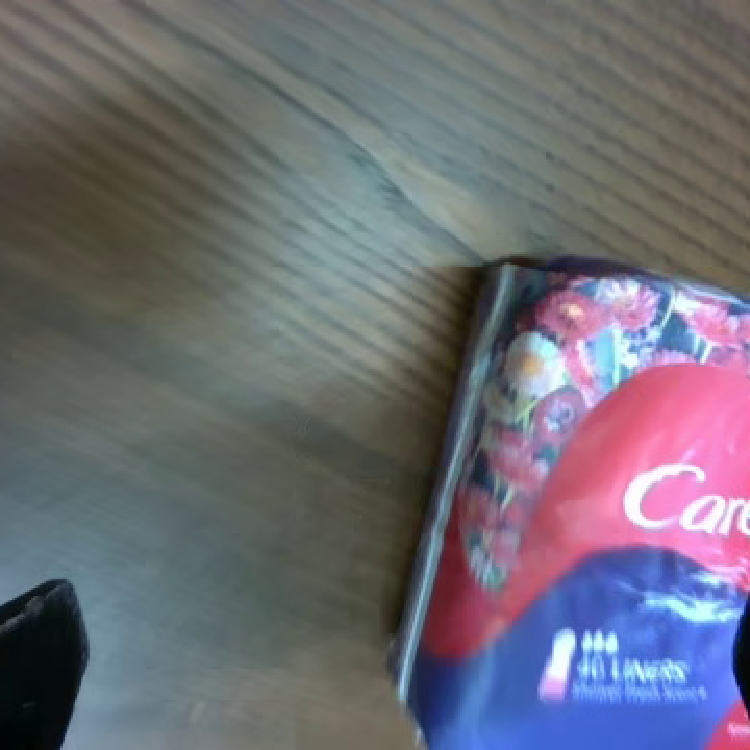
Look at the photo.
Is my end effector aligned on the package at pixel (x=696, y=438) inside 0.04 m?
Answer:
no
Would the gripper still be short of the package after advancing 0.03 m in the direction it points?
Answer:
yes
